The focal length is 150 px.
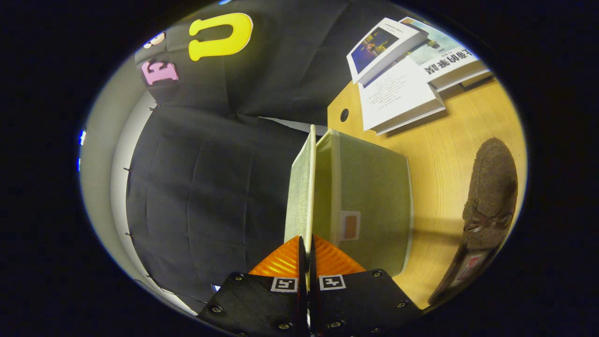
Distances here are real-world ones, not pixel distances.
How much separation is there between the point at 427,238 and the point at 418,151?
17.3 cm

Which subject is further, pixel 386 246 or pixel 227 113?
pixel 227 113

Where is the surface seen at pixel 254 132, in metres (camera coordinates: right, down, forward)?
(-0.311, -0.300, 0.889)

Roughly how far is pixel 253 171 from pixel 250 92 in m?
0.507

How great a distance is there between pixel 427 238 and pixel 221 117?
1.147 meters

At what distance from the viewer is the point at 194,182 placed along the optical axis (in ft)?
2.391

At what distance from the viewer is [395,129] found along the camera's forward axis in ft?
0.885

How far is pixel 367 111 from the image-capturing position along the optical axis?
26.4 centimetres

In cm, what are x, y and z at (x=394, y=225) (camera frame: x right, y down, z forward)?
(13.2, 8.6, 18.7)

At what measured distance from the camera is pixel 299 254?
102 millimetres

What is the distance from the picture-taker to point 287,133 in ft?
3.108

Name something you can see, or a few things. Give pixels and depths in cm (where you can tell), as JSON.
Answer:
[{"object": "box", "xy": [370, 196], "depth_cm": 18.0}, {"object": "lid", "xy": [299, 187]}, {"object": "shoe", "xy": [491, 187]}]

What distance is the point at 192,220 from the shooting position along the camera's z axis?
0.676 metres

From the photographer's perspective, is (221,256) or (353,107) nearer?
(353,107)

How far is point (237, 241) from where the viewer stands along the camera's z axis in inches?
29.02

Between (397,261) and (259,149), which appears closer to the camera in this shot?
(397,261)

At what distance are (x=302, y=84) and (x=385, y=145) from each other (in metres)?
0.513

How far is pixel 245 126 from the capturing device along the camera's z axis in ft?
2.888
